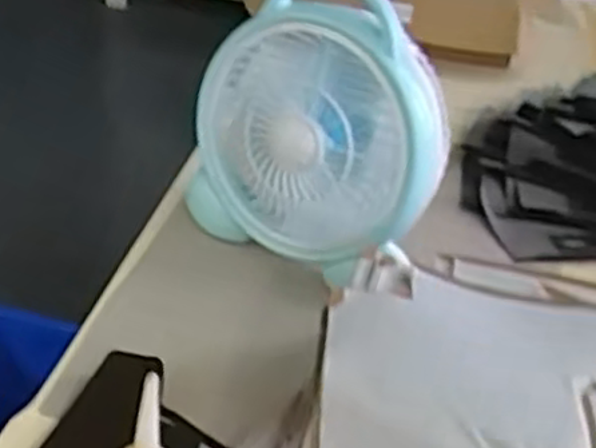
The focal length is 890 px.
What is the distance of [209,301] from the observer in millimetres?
734

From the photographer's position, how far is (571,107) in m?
1.030

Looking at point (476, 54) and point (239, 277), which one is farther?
point (476, 54)

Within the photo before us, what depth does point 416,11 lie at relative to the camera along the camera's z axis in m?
1.148

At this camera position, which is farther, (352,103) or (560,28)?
(560,28)

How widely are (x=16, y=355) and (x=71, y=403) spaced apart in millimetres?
873

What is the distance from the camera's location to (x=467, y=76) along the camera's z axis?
1187 millimetres

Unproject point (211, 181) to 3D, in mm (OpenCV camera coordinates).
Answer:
(-79, -39, 806)

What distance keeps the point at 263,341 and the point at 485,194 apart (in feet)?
1.071

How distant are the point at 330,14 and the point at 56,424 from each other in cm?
36.8

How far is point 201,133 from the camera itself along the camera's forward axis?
0.819 meters

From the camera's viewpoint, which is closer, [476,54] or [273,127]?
[273,127]

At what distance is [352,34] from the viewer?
2.238 feet

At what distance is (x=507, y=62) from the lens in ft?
3.796

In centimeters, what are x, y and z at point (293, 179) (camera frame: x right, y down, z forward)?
(-0.4, -3.6, 71.6)

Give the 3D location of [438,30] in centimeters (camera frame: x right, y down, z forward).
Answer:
(17.9, -24.7, 113.8)

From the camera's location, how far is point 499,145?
97.2 cm

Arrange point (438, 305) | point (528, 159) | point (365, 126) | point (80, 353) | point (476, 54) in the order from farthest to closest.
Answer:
point (476, 54) → point (528, 159) → point (365, 126) → point (80, 353) → point (438, 305)

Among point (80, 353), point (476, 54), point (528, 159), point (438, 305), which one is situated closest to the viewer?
point (438, 305)

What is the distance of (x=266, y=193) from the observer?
749 millimetres

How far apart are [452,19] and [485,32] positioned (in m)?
0.046

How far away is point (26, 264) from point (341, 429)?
1.842 m

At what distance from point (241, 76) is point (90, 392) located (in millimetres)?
311
